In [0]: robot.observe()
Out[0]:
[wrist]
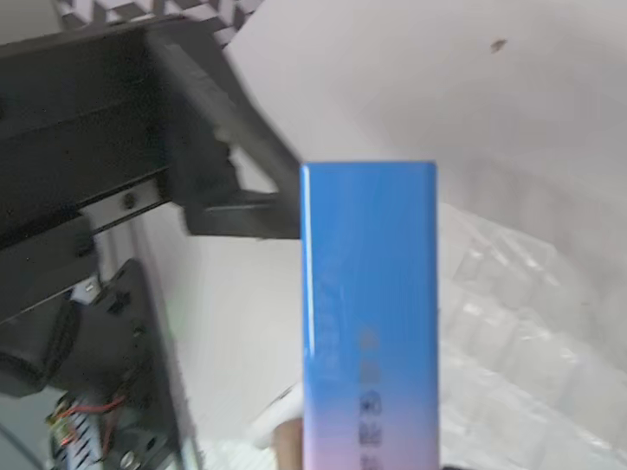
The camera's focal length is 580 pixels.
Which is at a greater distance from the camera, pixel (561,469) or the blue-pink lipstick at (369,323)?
Pixel (561,469)
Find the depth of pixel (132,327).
Approximately 47.4 centimeters
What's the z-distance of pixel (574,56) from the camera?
Approximately 32.4 centimeters
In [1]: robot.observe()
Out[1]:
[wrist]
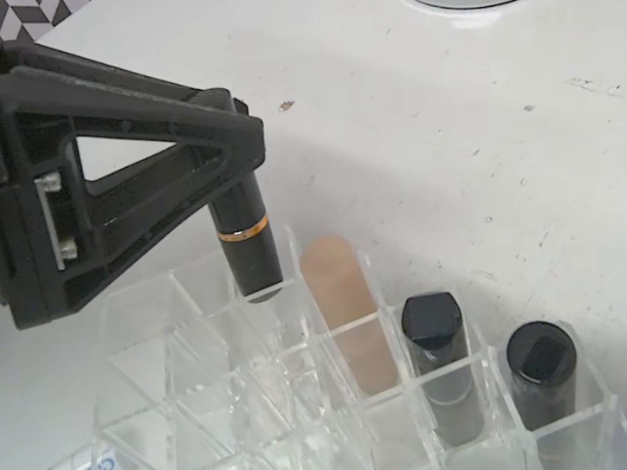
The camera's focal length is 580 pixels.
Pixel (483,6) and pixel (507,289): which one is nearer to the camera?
Pixel (507,289)
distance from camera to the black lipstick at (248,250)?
Approximately 22.6 centimeters
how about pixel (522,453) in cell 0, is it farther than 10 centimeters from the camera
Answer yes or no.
Yes
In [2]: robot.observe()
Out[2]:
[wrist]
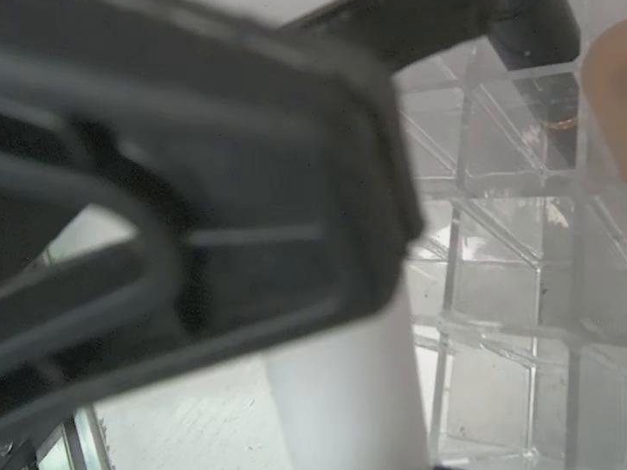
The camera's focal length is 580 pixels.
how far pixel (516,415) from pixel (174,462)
Approximately 13.8 centimeters
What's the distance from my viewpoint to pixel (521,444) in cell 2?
Approximately 17.0 centimeters
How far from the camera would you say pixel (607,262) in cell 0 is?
Approximately 27.1 centimeters
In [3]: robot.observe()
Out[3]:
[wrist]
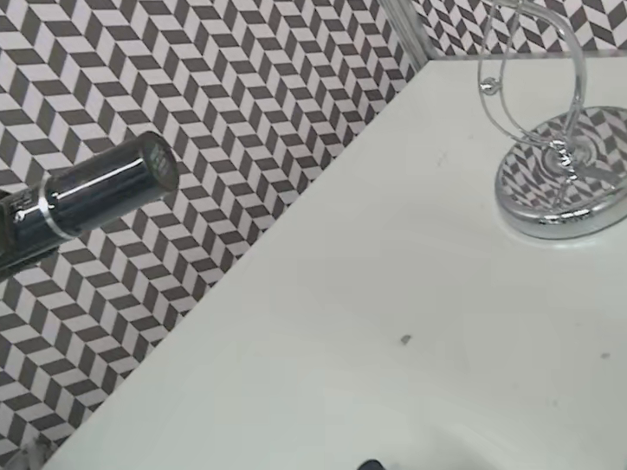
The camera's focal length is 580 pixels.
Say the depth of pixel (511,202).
Approximately 49.8 centimeters
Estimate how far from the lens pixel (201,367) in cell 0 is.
Approximately 42.8 centimeters
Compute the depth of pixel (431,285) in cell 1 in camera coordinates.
Approximately 28.4 centimeters
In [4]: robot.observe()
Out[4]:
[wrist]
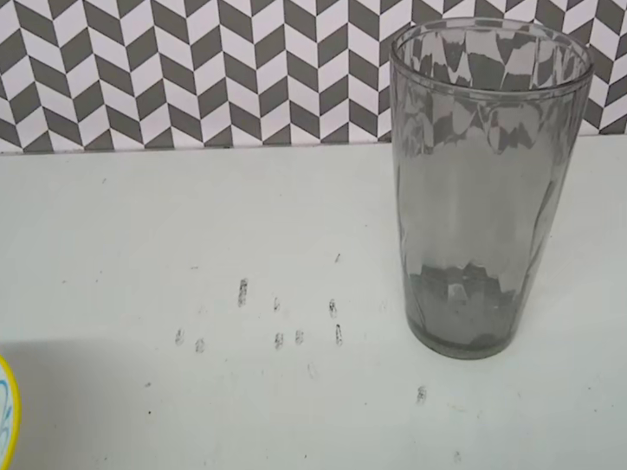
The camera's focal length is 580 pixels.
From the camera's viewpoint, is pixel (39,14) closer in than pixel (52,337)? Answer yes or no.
No
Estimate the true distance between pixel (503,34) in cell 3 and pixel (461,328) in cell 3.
Approximately 42.2 centimeters
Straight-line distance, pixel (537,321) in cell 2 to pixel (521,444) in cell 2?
Approximately 3.3 centimeters
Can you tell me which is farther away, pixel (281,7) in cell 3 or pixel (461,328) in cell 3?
Pixel (281,7) in cell 3
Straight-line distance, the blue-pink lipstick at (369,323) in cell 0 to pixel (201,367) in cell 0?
Approximately 36.6 centimeters
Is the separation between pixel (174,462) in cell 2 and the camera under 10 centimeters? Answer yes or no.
No
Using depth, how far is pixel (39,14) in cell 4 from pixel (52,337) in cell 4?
Approximately 24.2 centimeters
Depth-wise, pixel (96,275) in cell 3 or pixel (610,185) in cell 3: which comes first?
Pixel (610,185) in cell 3
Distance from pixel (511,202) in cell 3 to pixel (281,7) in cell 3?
Approximately 42.8 centimeters
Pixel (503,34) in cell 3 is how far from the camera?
Approximately 71.5 centimeters
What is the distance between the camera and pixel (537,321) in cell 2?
Approximately 17.5 centimeters
